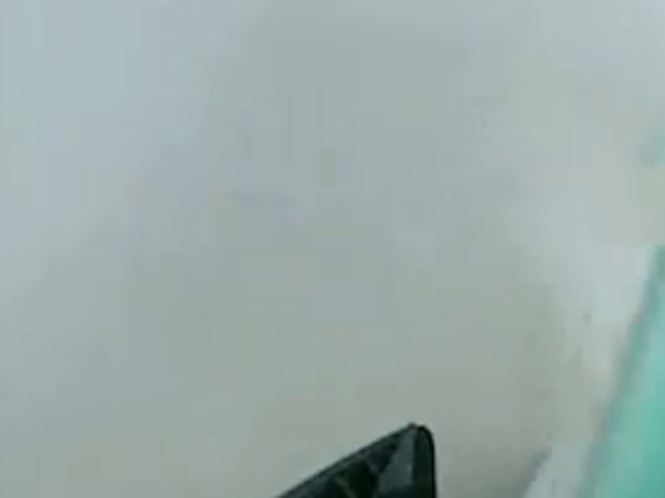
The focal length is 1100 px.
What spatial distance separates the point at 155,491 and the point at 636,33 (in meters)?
0.192

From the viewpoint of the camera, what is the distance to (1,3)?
0.394 m

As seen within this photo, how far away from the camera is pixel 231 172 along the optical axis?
347mm

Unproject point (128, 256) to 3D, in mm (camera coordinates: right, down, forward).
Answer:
(-62, 2, 355)

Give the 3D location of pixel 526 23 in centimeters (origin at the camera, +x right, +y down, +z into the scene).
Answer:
(5.6, -6.5, 31.8)

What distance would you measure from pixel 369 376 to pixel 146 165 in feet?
0.334

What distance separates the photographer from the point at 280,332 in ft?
1.080

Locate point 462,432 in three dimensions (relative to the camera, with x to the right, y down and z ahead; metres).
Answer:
(0.035, 0.051, 0.301)

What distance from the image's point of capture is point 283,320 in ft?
1.082

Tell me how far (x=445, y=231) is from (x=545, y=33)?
0.064 meters

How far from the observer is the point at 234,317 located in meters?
0.336

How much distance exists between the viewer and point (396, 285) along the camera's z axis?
31.8cm

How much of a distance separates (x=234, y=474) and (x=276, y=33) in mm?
135

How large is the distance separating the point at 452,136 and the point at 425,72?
0.022 meters

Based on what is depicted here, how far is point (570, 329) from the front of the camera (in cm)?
29.4

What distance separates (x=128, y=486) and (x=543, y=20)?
0.183 metres

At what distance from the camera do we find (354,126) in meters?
0.333

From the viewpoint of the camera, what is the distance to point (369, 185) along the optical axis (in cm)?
32.7
